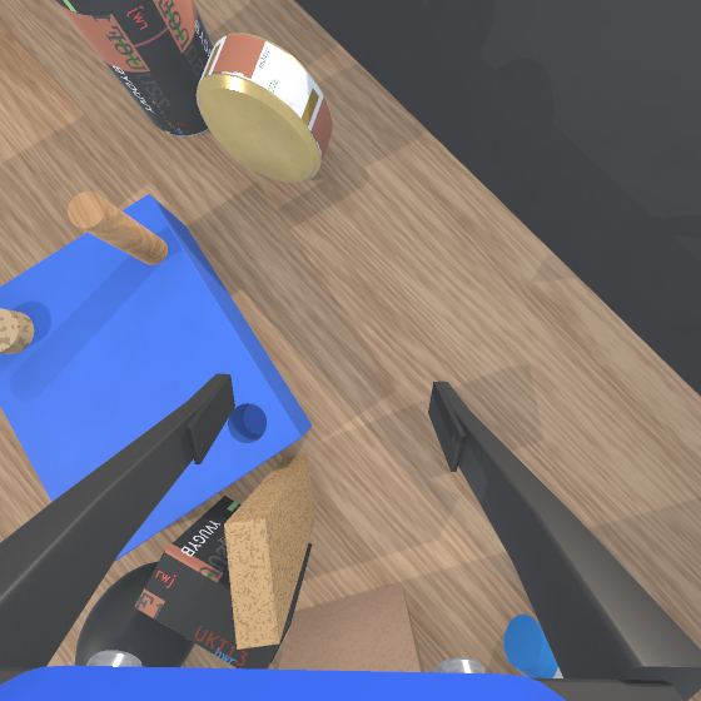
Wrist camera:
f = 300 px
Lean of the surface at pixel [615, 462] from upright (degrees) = 90
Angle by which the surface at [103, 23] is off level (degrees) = 90
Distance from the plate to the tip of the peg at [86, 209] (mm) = 50
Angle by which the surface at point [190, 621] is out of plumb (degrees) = 90
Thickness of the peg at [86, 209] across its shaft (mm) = 19
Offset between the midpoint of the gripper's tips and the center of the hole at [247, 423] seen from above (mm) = 64
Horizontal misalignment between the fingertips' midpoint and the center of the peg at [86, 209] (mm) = 154
